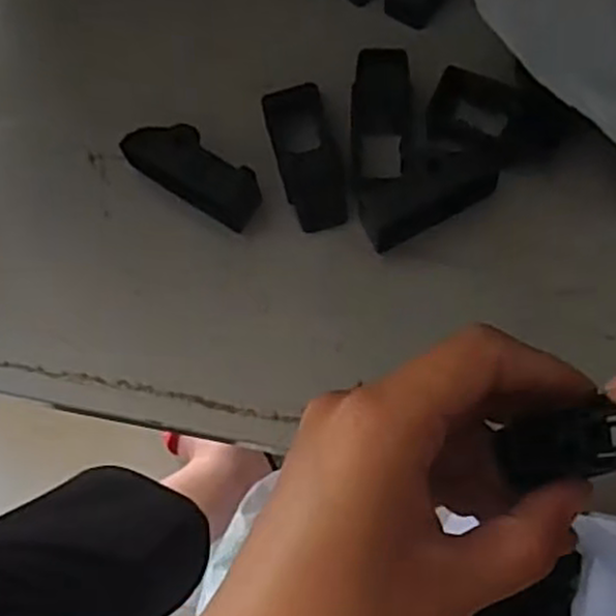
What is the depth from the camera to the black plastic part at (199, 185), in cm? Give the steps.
Edge pixels: (126, 134), (253, 218)
Physical span across the view ≈ 5.5 cm
Span in the image = √((253 - 126)² + (218 - 134)²) = 152 px
Focal length ≈ 780 px
Distance from the camera = focal length × physical span / span in the image = 780 × 5.5 / 152 = 28.2 cm
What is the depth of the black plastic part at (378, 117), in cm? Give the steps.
Edge pixels: (382, 48), (382, 180)
Physical span across the view ≈ 4.8 cm
Span in the image = 180 - 48 = 132 px
Distance from the camera = focal length × physical span / span in the image = 780 × 4.8 / 132 = 28.4 cm
